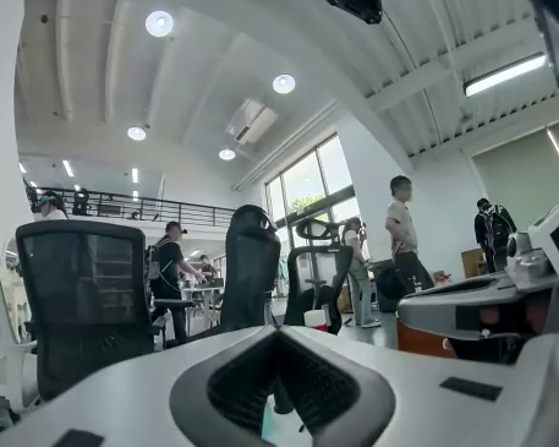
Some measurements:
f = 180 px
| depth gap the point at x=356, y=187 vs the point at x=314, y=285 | 2.76 m |
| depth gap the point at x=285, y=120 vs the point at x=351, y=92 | 3.59 m |
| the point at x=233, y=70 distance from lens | 3.75 m |
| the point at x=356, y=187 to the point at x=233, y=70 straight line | 4.08 m |
